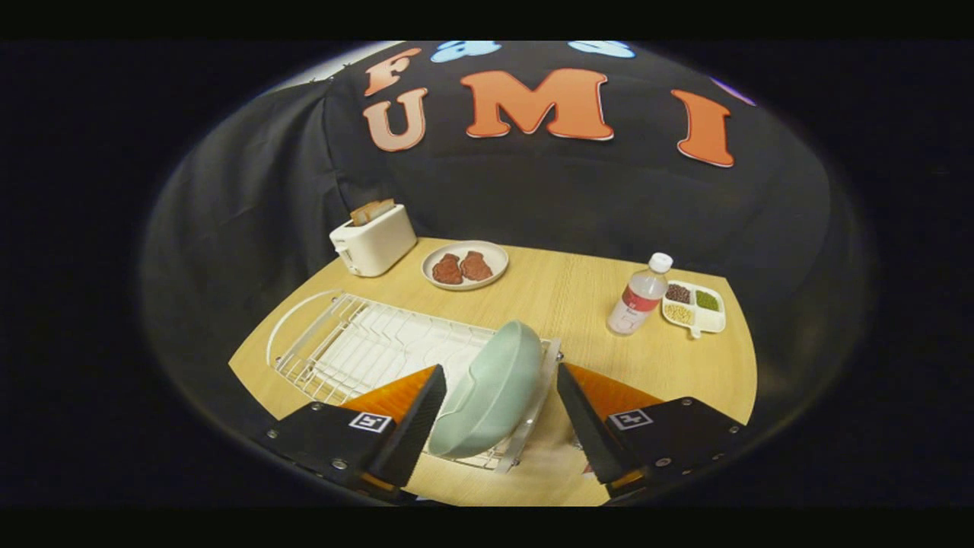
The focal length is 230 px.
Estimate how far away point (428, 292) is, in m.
0.47
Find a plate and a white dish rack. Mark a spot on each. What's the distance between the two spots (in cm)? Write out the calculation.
Plate: at (495, 256), depth ≈ 51.7 cm
White dish rack: at (370, 341), depth ≈ 37.9 cm
Gap across the image ≈ 30.0 cm
Depth gap = 51.7 − 37.9 = 13.8 cm
Distance = √(gap across the image² + depth gap²) = √(30.0² + 13.8²) = 33.0 cm
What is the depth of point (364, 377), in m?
0.33
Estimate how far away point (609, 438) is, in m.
0.07
